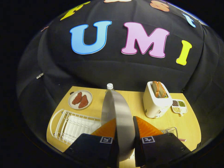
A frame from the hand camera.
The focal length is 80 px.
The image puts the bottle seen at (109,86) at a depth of 0.364 metres.
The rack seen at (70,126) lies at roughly 0.340 metres from the camera.
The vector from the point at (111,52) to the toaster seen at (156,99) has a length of 0.455 metres.
